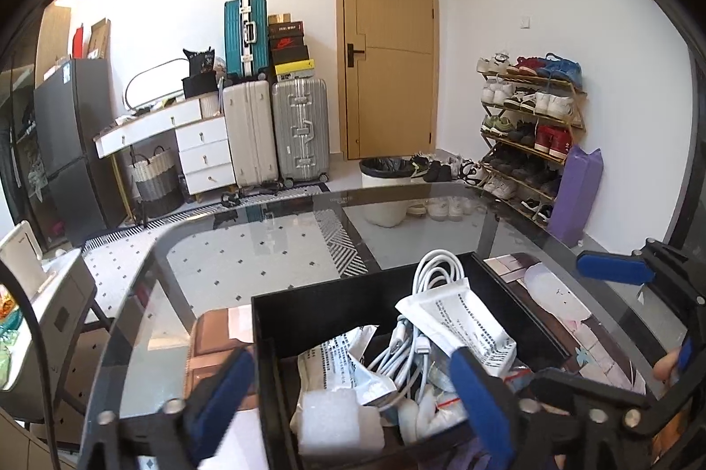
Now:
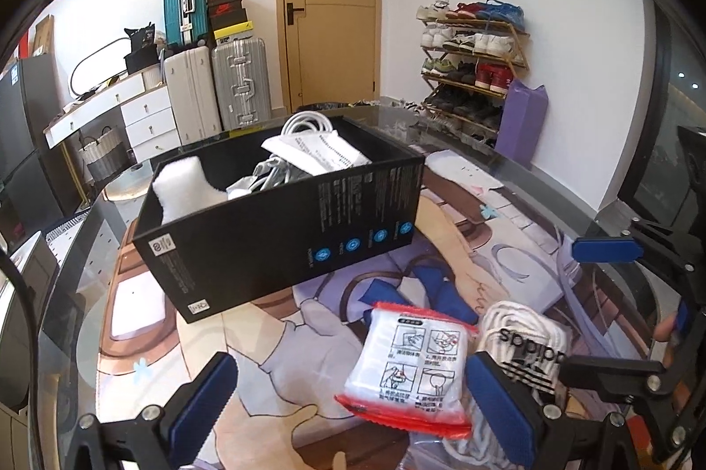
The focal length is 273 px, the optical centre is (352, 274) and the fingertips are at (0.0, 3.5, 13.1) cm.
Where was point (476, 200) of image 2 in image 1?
[572, 340]
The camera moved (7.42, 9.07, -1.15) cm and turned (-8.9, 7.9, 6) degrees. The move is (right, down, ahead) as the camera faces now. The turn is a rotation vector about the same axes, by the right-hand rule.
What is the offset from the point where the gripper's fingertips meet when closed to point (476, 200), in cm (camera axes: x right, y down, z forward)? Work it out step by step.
In image 1: (572, 340)
Lens distortion: too large to triangulate
Estimated depth ≈ 26.2 cm
Right of the camera ≈ 13.2 cm
Down from the camera ≈ -7.9 cm
From the fingertips = (right, down, depth) − fingertips = (13.2, -7.9, 26.2) − (0.0, 3.5, 13.1) = (13.2, -11.4, 13.1) cm
If I closed now, would that point be between the fingertips? no
